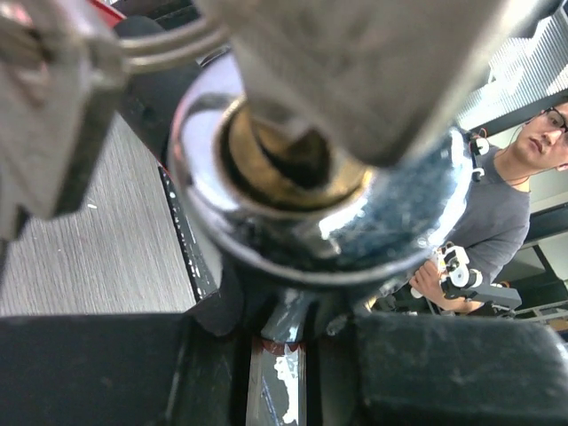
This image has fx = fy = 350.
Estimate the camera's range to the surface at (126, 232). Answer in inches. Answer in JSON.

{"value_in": 13.4}

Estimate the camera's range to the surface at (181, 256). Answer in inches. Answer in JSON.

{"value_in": 15.5}

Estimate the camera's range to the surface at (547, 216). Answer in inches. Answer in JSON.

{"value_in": 140.6}

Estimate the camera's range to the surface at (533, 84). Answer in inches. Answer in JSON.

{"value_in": 141.9}

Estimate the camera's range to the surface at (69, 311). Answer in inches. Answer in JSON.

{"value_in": 10.5}

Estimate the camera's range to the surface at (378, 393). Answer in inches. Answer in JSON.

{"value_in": 1.2}

